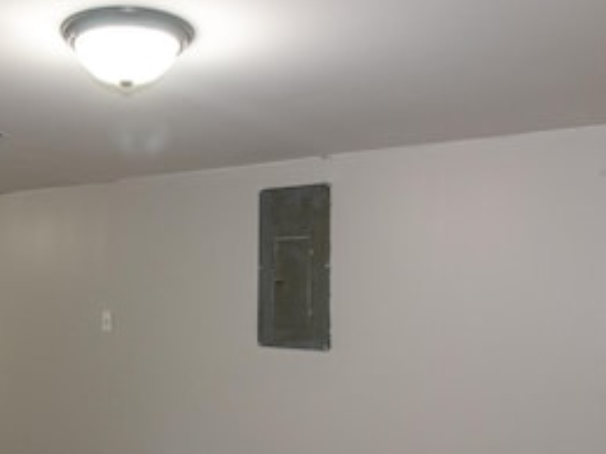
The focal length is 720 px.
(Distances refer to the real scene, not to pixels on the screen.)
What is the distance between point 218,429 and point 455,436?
122 cm

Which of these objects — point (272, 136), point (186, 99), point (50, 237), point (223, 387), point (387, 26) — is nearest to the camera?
point (387, 26)

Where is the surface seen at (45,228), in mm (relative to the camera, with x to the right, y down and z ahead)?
(-1658, 0, 4434)

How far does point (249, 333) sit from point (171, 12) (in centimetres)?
218

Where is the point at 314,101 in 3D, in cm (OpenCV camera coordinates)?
(2, -42, 261)

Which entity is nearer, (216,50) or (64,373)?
(216,50)

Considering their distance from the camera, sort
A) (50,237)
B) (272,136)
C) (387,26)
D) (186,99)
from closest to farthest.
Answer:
(387,26) < (186,99) < (272,136) < (50,237)

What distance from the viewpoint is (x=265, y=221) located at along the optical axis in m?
3.69

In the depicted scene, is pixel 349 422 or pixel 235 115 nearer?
pixel 235 115

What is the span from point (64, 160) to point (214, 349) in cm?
126

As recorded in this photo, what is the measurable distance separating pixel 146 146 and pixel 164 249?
87 centimetres

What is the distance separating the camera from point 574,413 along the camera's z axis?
2.98 m

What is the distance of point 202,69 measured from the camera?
221cm

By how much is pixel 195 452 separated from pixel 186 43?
251 cm

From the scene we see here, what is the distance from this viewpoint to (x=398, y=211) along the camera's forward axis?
11.2 ft

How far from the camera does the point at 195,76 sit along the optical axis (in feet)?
7.44

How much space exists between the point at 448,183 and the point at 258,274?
100 centimetres

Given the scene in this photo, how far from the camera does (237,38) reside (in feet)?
6.48

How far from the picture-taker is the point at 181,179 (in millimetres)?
3960

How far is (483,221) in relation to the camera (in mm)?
3232

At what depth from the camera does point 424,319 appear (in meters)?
3.28

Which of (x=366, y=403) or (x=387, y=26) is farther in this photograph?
(x=366, y=403)

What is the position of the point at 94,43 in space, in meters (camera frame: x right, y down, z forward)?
(-0.51, -0.44, 1.73)
